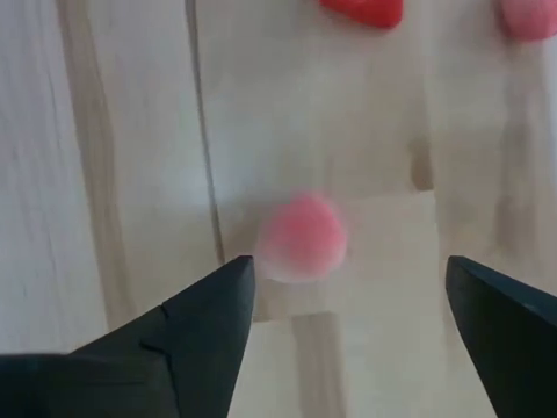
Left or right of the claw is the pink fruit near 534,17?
Right

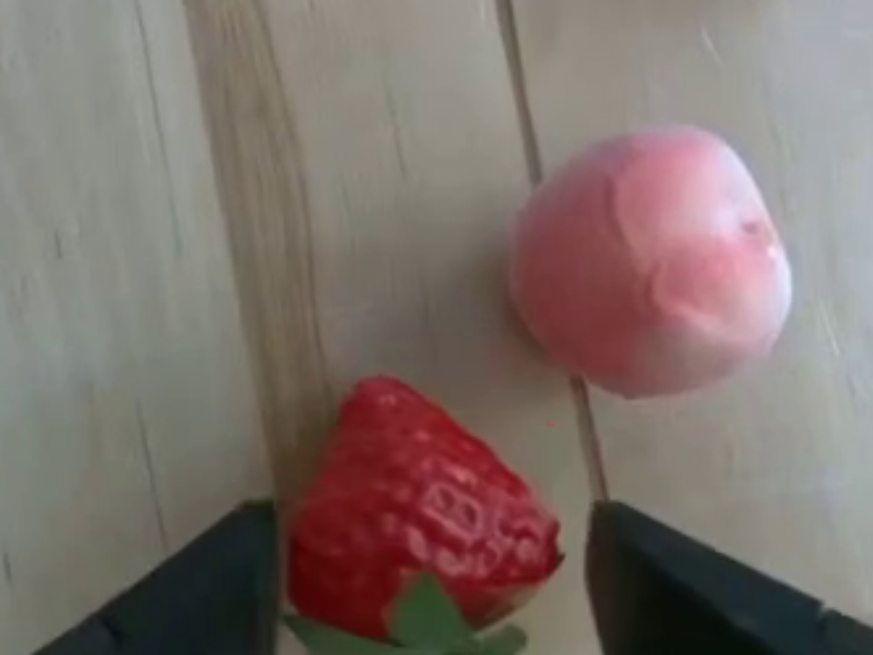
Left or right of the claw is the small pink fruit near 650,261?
Right

